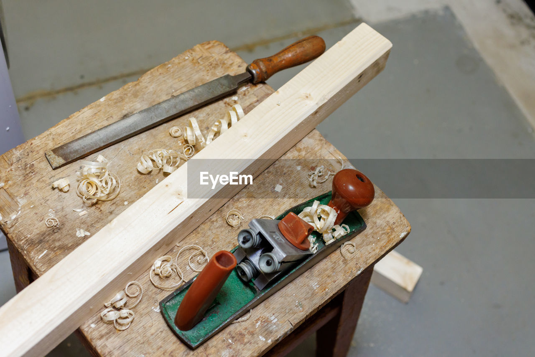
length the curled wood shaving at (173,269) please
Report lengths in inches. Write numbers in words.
Two inches.
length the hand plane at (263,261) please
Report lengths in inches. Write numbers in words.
Nine inches.
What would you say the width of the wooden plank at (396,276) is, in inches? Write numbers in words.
Two inches.
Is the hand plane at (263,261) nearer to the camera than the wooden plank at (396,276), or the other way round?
The hand plane.
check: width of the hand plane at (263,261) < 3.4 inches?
Yes.
